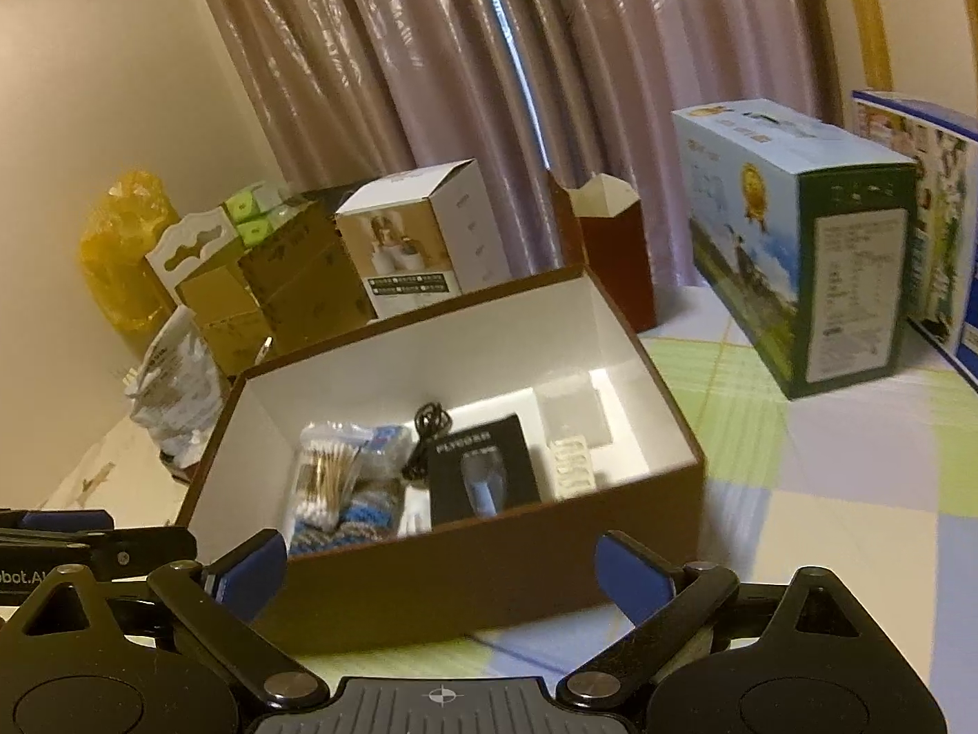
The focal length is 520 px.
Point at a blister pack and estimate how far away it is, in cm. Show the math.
Location: (574, 467)
Endpoints: (550, 471), (592, 463)
Size in pixels = √((592 − 550)² + (471 − 463)²) = 43 px
True size ≈ 3.0 cm
Depth = focal length × true size ÷ size in pixels = 520 × 3.0 ÷ 43 = 36.3 cm
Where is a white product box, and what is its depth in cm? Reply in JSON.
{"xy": [423, 245], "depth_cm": 54.3}
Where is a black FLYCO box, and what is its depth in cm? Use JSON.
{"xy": [485, 470], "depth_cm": 38.1}
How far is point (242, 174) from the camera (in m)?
1.739
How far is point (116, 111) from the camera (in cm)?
126.7
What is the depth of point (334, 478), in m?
0.424
